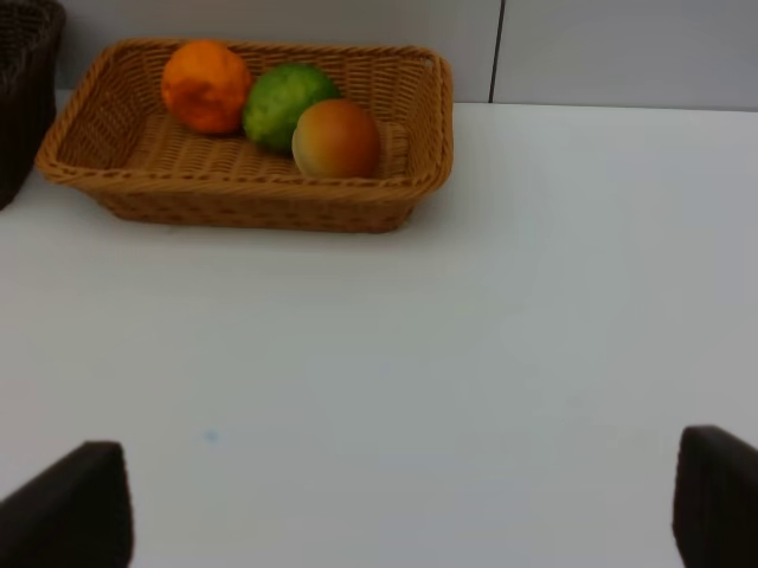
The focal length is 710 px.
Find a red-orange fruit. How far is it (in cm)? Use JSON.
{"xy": [339, 139], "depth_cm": 52.8}
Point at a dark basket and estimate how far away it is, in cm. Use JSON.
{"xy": [24, 96], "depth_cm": 54.4}
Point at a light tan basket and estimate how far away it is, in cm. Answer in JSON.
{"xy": [249, 204], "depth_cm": 52.3}
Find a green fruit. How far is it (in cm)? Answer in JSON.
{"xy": [288, 103], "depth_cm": 56.4}
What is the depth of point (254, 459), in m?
0.42
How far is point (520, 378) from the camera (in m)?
0.46
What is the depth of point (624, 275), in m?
0.53
